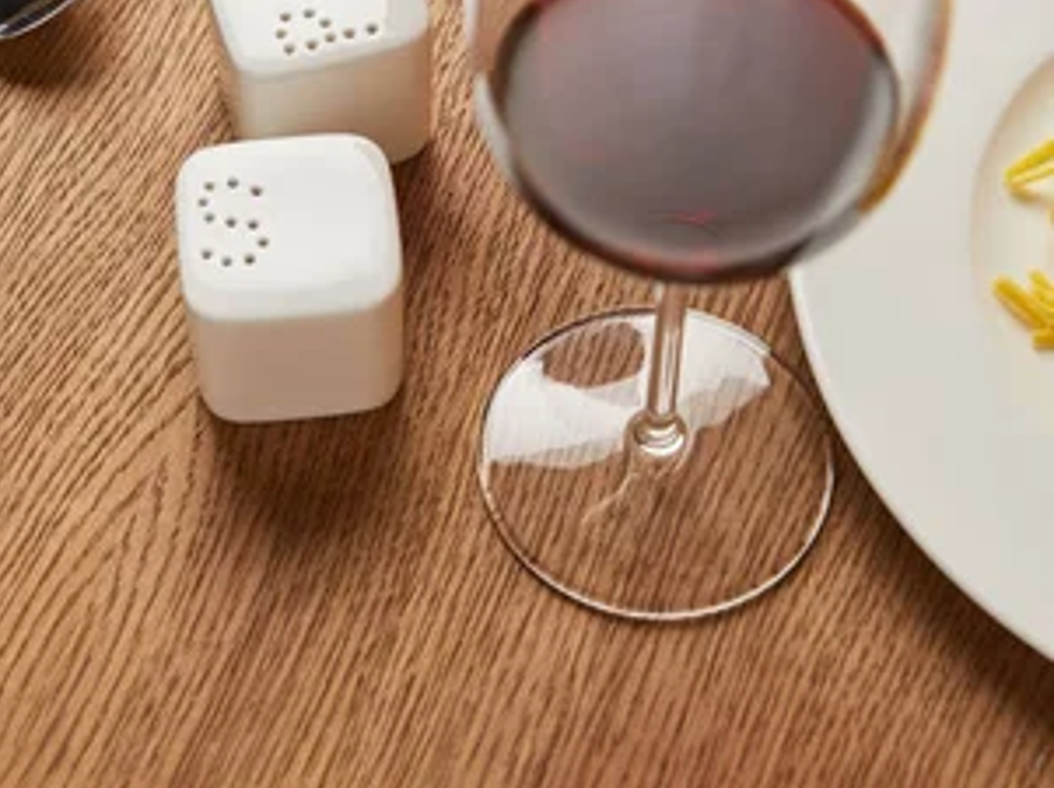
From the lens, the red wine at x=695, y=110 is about 77 centimeters away.
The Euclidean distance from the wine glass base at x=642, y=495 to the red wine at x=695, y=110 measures 16 centimeters.
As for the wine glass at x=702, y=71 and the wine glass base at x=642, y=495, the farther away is the wine glass base.
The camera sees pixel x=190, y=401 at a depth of 92 centimeters.
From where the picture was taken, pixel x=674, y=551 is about 89 centimeters away.
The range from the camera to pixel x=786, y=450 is 90 centimeters.
